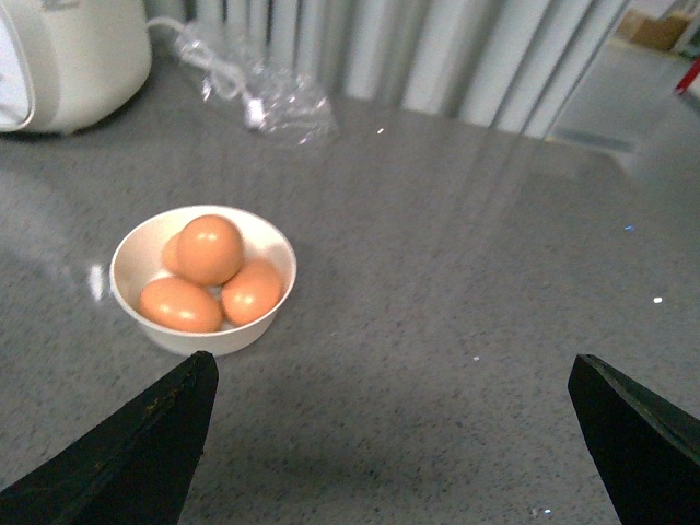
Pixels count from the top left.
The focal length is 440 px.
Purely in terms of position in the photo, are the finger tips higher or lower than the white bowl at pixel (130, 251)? lower
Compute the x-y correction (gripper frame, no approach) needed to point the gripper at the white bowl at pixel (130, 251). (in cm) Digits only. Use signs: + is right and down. -15.8, 6.8
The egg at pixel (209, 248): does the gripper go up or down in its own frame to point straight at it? down
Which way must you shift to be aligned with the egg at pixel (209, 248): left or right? left
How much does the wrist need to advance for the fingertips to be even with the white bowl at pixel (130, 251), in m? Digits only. 0.185
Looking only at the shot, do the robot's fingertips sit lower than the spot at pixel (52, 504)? no
